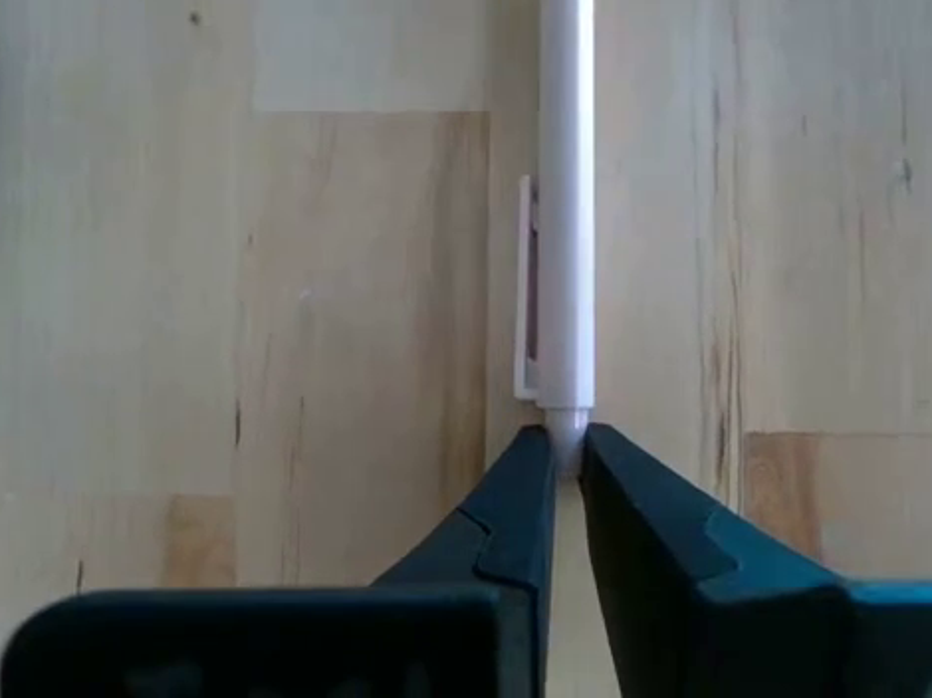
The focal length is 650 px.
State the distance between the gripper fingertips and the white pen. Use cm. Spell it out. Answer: four centimetres
